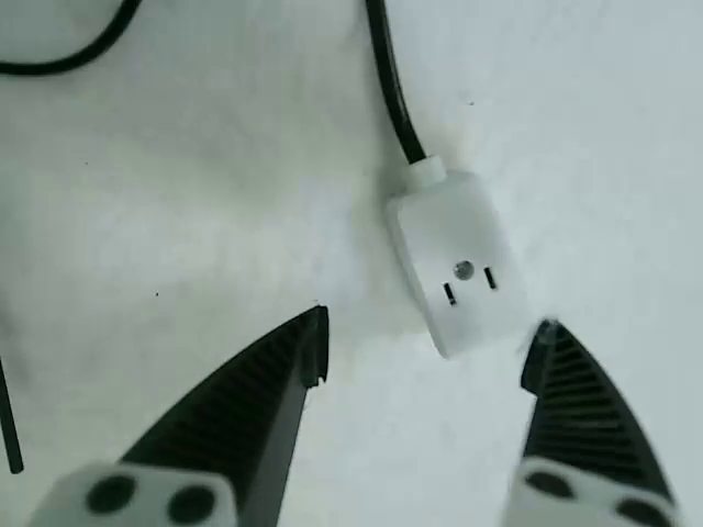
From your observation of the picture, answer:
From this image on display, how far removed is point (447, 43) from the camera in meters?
0.140

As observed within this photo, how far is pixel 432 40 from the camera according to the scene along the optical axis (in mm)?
140

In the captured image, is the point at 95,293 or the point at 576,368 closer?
the point at 576,368

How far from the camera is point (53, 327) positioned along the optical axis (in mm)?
160

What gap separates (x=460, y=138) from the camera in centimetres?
14.8

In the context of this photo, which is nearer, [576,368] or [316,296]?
[576,368]

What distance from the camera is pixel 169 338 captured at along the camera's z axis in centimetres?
16.4

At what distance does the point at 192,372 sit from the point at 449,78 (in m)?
0.125

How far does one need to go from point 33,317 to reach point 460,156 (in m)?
0.144

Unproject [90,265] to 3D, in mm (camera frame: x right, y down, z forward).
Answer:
(-84, 0, 154)

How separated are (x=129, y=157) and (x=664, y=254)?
171mm

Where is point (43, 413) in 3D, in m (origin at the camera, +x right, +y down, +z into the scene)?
(-0.110, 0.051, 0.171)

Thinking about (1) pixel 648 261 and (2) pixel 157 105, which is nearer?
(2) pixel 157 105

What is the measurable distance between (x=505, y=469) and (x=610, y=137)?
125 millimetres

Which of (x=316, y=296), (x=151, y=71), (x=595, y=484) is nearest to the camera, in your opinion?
(x=595, y=484)

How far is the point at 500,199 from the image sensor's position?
0.509ft

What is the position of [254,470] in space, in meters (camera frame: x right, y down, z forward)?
(-0.018, 0.034, 0.082)

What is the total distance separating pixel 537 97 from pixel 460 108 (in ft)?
0.075

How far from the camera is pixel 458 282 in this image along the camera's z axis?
0.460 ft

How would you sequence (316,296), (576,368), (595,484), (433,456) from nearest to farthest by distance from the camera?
(595,484) → (576,368) → (316,296) → (433,456)

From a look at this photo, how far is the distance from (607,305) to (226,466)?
0.455ft

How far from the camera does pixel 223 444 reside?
0.285ft

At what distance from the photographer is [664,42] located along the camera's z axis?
0.471 feet
